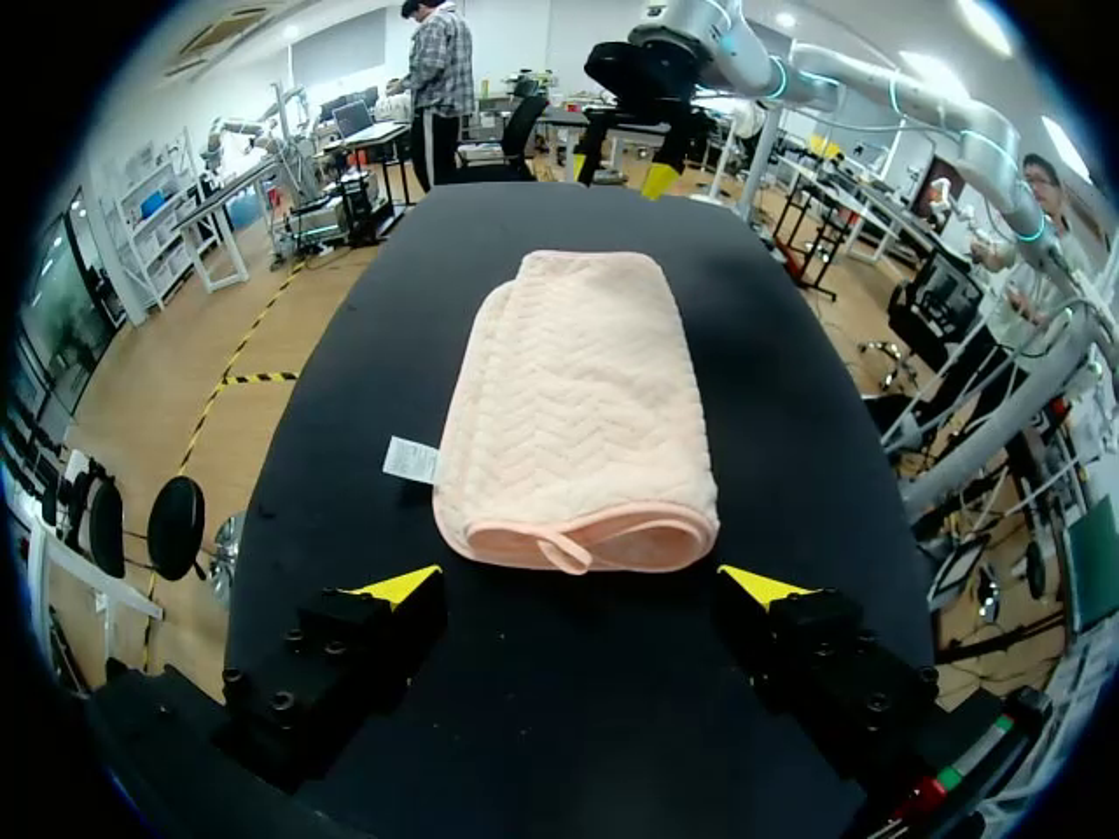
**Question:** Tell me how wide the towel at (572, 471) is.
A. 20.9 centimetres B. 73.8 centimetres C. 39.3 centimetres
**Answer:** A

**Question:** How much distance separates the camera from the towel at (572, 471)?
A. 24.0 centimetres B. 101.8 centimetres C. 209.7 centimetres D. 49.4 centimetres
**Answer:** A

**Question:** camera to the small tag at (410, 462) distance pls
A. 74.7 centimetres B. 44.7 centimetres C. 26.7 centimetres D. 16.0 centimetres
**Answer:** C

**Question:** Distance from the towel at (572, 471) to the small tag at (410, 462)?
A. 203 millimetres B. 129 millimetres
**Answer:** B

